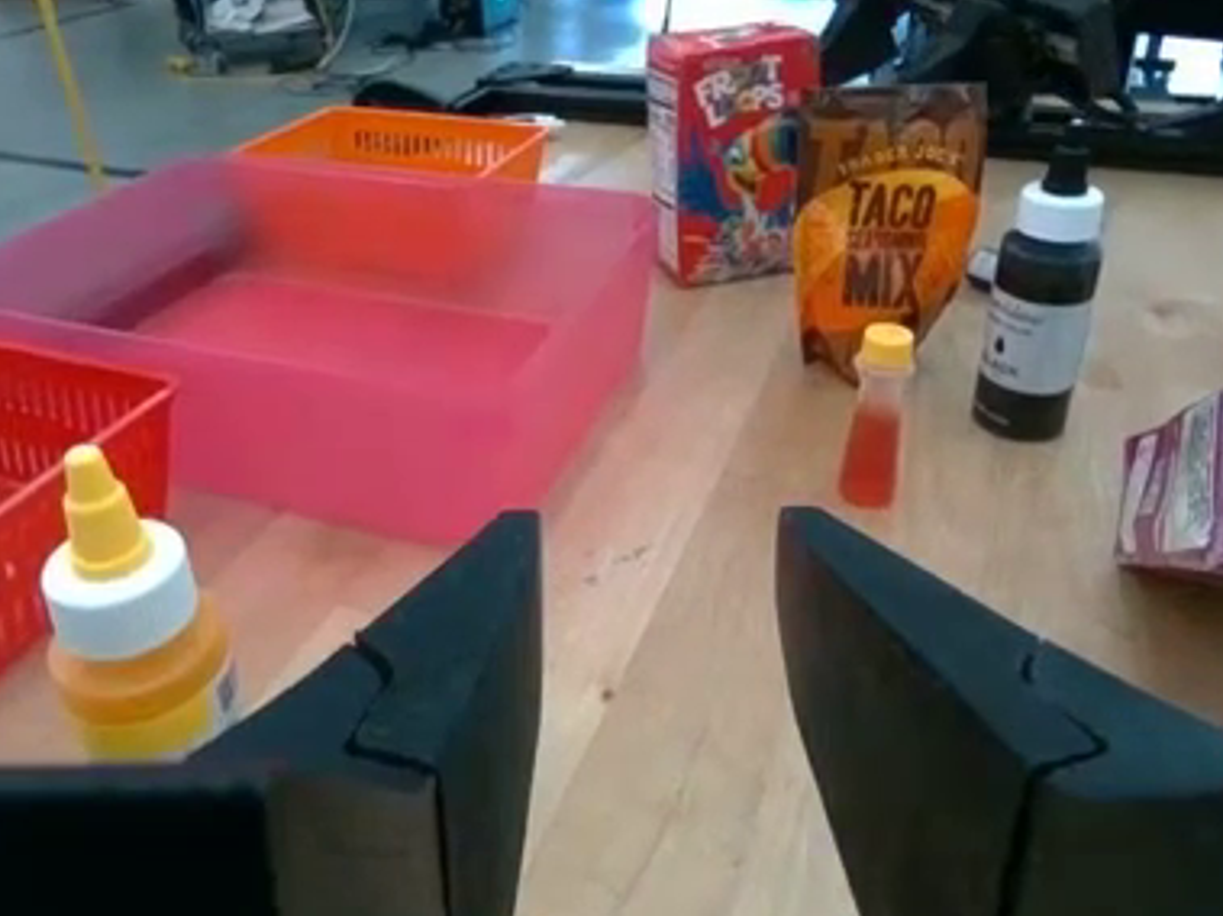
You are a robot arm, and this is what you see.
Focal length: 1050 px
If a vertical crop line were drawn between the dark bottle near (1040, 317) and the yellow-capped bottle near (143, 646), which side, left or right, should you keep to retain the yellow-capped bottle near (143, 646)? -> left
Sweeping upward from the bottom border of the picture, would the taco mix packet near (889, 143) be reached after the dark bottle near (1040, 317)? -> yes
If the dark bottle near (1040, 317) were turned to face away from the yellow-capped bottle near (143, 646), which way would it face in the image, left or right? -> right
